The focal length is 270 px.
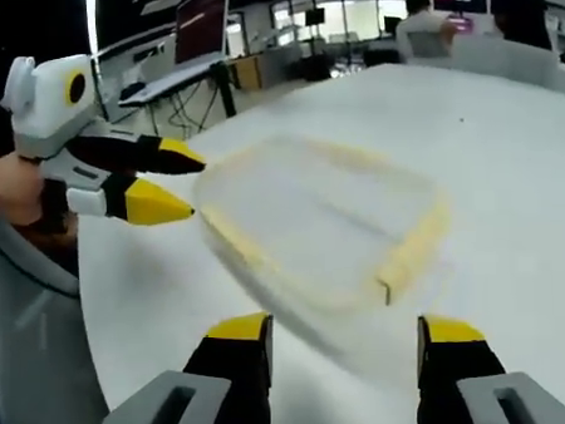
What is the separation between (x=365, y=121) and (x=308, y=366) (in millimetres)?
395

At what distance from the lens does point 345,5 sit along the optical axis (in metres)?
4.209

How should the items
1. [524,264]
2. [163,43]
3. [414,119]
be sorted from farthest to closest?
1. [163,43]
2. [414,119]
3. [524,264]

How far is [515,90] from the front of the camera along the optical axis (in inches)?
18.59

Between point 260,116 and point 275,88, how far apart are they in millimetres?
4275

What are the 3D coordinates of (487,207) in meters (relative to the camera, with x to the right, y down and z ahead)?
(0.191, -0.002, 0.196)

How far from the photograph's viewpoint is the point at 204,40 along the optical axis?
0.603 metres

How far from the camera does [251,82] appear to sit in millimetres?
4514

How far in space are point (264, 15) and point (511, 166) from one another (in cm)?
630.8

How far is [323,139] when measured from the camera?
0.390 m

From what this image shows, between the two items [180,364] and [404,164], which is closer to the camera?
[180,364]

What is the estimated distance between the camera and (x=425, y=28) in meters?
1.546

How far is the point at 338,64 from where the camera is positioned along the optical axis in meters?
4.406

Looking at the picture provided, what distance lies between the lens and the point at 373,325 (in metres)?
0.152

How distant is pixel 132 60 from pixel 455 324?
6522mm

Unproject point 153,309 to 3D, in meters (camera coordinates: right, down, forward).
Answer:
(-0.118, 0.085, 0.207)

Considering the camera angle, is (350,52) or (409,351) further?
(350,52)

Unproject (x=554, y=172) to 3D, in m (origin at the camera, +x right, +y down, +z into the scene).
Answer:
(0.333, -0.047, 0.198)

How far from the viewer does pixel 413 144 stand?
12.62 inches

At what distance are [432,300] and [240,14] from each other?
633.4 cm

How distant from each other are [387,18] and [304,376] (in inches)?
211.04

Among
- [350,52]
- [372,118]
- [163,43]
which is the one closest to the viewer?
[372,118]

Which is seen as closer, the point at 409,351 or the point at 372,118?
the point at 409,351
